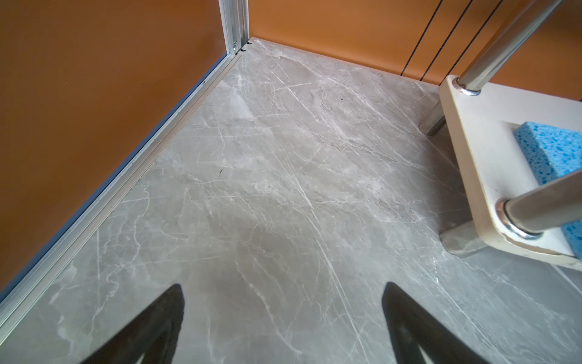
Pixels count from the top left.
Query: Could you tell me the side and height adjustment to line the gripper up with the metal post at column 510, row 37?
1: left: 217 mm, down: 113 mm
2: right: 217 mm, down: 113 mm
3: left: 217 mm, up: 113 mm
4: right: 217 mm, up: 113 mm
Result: 4
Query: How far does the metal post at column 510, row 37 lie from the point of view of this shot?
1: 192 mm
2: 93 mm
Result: 1
